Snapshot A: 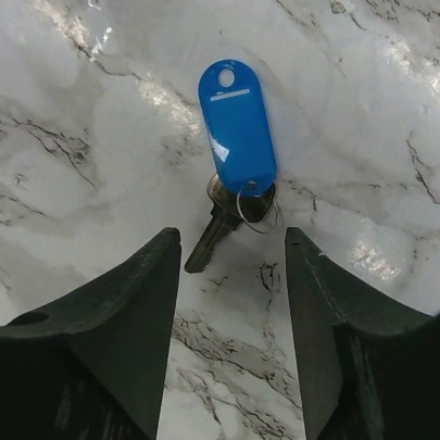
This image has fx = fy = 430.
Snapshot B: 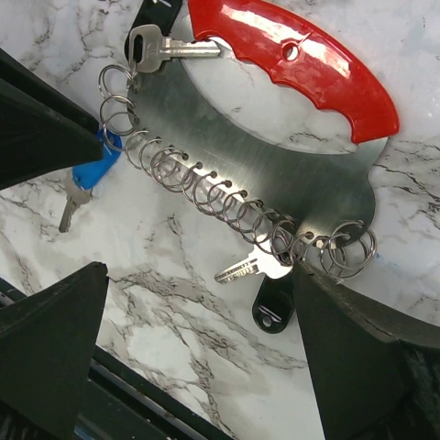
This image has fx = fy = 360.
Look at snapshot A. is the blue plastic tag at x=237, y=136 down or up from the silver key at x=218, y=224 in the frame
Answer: up
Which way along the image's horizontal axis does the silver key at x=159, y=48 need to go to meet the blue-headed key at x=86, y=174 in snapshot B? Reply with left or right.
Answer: left
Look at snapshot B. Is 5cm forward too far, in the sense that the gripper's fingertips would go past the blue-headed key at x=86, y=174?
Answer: No.
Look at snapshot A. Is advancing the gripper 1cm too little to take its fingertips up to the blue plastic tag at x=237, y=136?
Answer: Yes.
